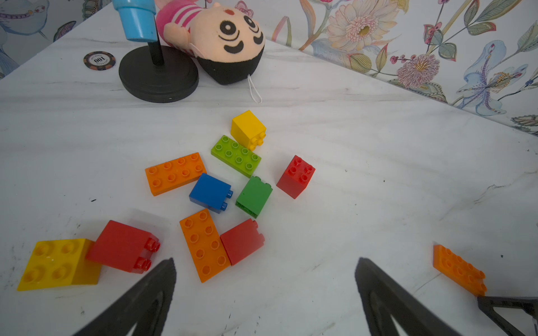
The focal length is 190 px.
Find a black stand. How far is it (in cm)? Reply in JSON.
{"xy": [158, 76], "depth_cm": 28.1}
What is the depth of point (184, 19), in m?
0.272
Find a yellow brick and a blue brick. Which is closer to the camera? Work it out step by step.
Yellow brick: pixel (58, 263), depth ~ 14.4 cm
Blue brick: pixel (211, 192), depth ~ 21.9 cm
Compare the depths: 14.4 < 21.9
Closer to the camera: yellow brick
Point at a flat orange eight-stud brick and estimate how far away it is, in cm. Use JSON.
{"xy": [203, 244], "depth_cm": 19.8}
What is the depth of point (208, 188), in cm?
22.1
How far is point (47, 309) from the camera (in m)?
0.157
